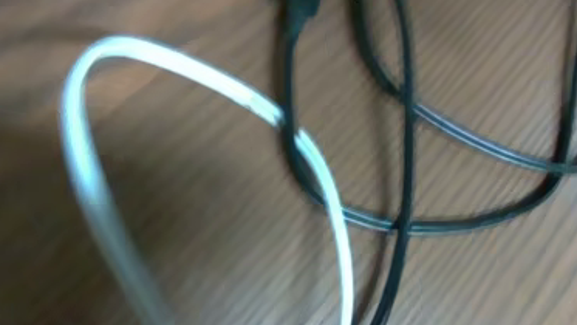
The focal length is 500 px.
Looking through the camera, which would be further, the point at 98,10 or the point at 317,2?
the point at 317,2

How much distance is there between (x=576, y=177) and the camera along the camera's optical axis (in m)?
0.22

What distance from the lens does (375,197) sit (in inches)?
7.10

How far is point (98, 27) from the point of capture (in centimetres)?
16.0

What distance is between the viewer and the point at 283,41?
0.18m

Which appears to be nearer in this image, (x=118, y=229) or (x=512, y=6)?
(x=118, y=229)

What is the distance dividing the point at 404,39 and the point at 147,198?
0.12 m

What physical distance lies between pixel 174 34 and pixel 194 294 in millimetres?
83

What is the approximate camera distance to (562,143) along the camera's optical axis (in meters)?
0.22

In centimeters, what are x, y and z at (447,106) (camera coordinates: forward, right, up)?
(20.1, 6.5, 2.3)

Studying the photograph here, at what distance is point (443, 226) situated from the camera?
0.609 feet

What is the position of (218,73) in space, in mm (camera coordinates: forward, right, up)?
(169, -22, 29)

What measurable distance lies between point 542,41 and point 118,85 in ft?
0.62

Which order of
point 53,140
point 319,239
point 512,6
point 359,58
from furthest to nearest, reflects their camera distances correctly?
1. point 512,6
2. point 359,58
3. point 319,239
4. point 53,140

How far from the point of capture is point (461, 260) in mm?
187

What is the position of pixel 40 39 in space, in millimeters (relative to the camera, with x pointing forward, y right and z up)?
(154, -72, 36)

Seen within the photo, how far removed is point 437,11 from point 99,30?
5.20 inches

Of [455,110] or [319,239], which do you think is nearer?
[319,239]

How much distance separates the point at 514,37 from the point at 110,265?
0.629 ft

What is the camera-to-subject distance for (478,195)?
7.75 inches

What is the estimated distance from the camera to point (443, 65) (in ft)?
0.67

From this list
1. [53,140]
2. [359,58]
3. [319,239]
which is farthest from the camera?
[359,58]

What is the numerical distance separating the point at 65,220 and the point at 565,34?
230 millimetres
